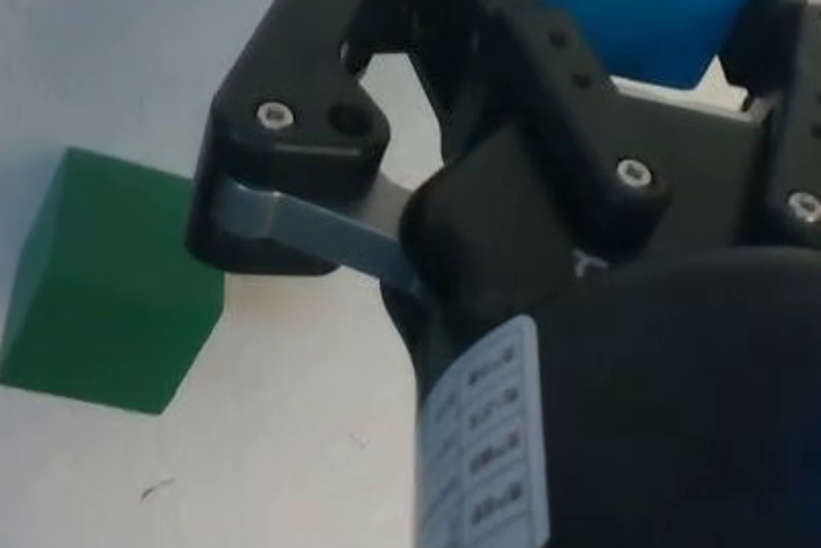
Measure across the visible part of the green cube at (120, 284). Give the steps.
Actual size: about 6.8 cm
Edge pixels: (91, 401), (150, 168)
Size in pixels = sqrt((150 - 91)^2 + (401 - 168)^2) = 240 px
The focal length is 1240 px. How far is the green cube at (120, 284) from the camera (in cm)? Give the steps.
Distance from the camera = focal length * actual size / size in pixels = 1240 * 6.8 / 240 = 35.1 cm
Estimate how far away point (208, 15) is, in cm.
34.2
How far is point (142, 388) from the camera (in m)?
0.36
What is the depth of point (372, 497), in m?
0.50
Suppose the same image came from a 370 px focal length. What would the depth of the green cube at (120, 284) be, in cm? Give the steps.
Distance from the camera = focal length * actual size / size in pixels = 370 * 6.8 / 240 = 10.5 cm
